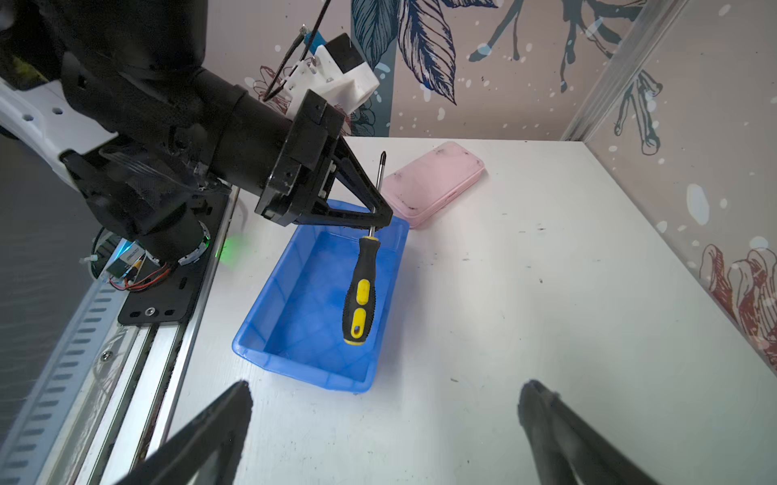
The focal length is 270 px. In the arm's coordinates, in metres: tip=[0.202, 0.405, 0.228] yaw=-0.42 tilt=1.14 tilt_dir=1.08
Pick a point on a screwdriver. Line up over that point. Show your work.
Screwdriver: pixel (361, 289)
Going straight down, the gripper lands at: (356, 444)
Error right in the picture: about -0.009 m
Error up in the picture: about 0.088 m
Picture right, in the arm's axes = (cos(yaw), sin(yaw)) = (cos(-0.42), sin(-0.42)) = (0.913, -0.408)
Picture up, in the arm's axes = (-sin(yaw), cos(yaw)) = (0.408, 0.913)
Move = error right * picture right + error up * picture up = -0.009 * (0.913, -0.408) + 0.088 * (0.408, 0.913) = (0.028, 0.084) m
Goal = tip + move = (0.202, 0.405) + (0.028, 0.084) = (0.230, 0.489) m
Distance to move = sqrt(0.028^2 + 0.084^2) = 0.089 m
Already lined up (within 0.02 m)? 0.089 >= 0.02, so no
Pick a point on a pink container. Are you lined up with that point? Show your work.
Pink container: pixel (433, 184)
Going straight down, the gripper lands at: (356, 444)
Error right in the picture: about 0.099 m
Error up in the picture: about 0.322 m
Picture right, in the arm's axes = (cos(yaw), sin(yaw)) = (cos(-0.42), sin(-0.42)) = (0.913, -0.408)
Picture up, in the arm's axes = (-sin(yaw), cos(yaw)) = (0.408, 0.913)
Move = error right * picture right + error up * picture up = 0.099 * (0.913, -0.408) + 0.322 * (0.408, 0.913) = (0.222, 0.254) m
Goal = tip + move = (0.202, 0.405) + (0.222, 0.254) = (0.424, 0.659) m
Distance to move = sqrt(0.222^2 + 0.254^2) = 0.337 m
Lined up (within 0.02 m)? 0.337 >= 0.02, so no
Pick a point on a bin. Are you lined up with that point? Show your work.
Bin: pixel (252, 336)
Going straight down, the gripper lands at: (356, 444)
Error right in the picture: about -0.110 m
Error up in the picture: about 0.078 m
Picture right, in the arm's axes = (cos(yaw), sin(yaw)) = (cos(-0.42), sin(-0.42)) = (0.913, -0.408)
Picture up, in the arm's axes = (-sin(yaw), cos(yaw)) = (0.408, 0.913)
Move = error right * picture right + error up * picture up = -0.110 * (0.913, -0.408) + 0.078 * (0.408, 0.913) = (-0.069, 0.116) m
Goal = tip + move = (0.202, 0.405) + (-0.069, 0.116) = (0.133, 0.521) m
Distance to move = sqrt((-0.069)^2 + 0.116^2) = 0.135 m
Lined up (within 0.02 m)? 0.135 >= 0.02, so no
